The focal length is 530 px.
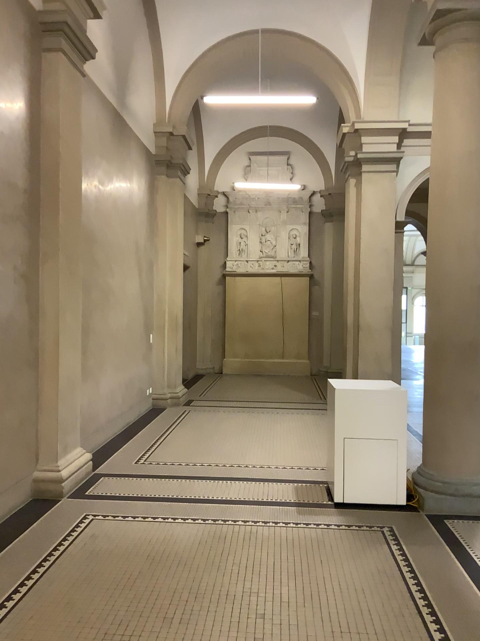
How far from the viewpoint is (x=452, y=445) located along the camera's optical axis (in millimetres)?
4465

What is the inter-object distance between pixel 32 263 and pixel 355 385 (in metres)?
2.97

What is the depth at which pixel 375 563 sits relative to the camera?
345 cm

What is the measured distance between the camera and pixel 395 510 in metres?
4.43

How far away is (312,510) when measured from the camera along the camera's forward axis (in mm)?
4363

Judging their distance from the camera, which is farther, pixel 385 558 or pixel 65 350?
pixel 65 350

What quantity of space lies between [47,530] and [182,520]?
987mm

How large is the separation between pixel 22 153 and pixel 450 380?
403 cm

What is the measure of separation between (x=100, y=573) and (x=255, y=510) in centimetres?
143

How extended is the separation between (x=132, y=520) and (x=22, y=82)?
11.9 ft

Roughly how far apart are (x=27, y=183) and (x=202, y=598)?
3.47 m

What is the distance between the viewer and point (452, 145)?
4.54 meters

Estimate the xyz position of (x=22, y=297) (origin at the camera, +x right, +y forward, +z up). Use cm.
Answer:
(-178, 439, 13)

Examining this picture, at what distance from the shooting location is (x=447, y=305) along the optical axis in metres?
4.51

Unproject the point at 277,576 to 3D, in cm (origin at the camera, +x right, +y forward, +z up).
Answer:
(24, 328, -161)

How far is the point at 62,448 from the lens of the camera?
483cm

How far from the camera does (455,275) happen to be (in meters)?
4.42

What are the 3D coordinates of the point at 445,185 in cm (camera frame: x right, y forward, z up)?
(175, 452, 109)

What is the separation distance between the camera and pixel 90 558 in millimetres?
3475
